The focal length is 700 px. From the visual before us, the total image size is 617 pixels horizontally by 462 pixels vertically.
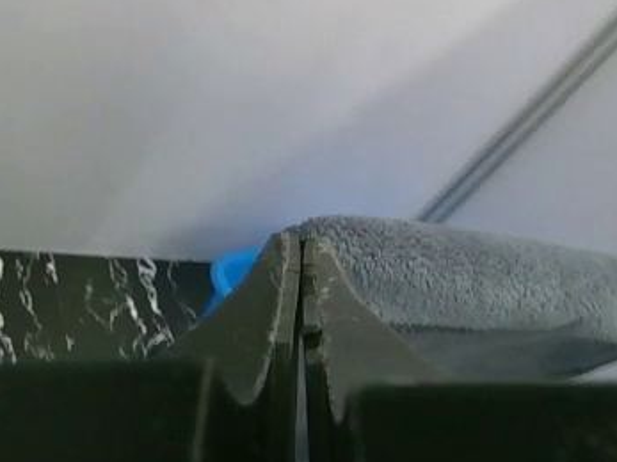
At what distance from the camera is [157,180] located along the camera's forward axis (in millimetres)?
854

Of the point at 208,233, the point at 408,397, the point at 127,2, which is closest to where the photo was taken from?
the point at 408,397

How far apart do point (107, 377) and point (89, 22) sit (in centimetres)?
66.2

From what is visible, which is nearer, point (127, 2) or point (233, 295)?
point (233, 295)

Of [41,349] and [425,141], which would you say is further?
[425,141]

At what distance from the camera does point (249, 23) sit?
70.5cm

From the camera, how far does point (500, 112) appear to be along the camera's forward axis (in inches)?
39.66

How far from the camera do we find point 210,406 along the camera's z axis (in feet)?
0.13

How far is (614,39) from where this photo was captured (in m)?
0.92

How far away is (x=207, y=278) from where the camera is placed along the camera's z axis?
3.340ft

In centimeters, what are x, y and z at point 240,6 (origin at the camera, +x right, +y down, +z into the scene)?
(-6.8, -22.8, 68.4)

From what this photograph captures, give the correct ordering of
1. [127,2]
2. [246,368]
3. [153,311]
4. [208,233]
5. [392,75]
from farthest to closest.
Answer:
[208,233]
[153,311]
[392,75]
[127,2]
[246,368]

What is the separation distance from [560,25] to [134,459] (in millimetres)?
973

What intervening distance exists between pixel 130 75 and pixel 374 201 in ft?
1.60

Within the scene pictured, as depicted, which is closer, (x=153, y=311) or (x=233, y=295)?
(x=233, y=295)

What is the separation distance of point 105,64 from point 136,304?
34.9 cm

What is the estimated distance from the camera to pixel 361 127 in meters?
0.92

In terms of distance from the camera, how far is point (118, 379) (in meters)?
0.04

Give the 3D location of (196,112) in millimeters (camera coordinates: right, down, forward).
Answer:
(-128, -135, 783)

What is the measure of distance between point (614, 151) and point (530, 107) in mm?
137

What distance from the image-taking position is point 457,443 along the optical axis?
3.3cm

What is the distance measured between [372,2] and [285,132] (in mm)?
204

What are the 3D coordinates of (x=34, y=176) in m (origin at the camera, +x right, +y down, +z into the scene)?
(-0.307, -0.061, 0.774)
